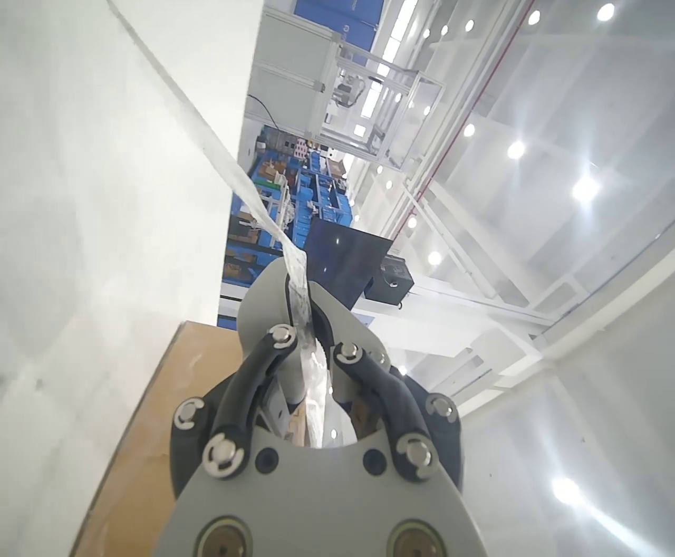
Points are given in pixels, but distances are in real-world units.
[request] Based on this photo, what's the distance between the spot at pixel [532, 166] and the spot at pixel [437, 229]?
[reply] Roughly 1.87 metres.
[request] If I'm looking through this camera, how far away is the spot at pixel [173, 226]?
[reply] Roughly 0.21 metres.
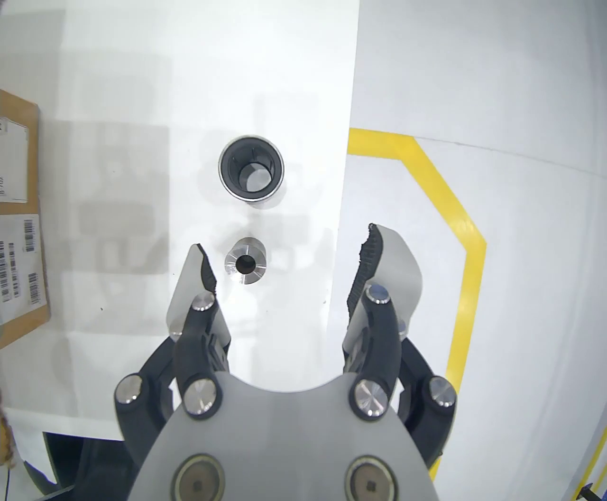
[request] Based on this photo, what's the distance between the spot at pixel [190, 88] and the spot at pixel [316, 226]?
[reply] Roughly 0.19 metres.
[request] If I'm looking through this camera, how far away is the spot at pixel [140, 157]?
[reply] Roughly 0.23 metres.
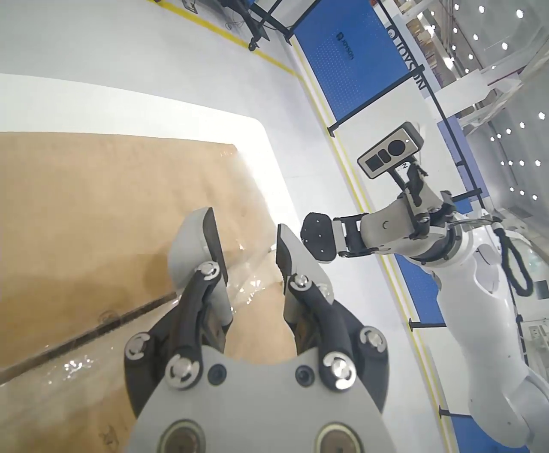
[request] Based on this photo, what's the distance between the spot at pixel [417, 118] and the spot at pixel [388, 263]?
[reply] Roughly 1.70 metres.
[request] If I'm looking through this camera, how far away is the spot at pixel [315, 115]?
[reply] Roughly 2.61 metres.
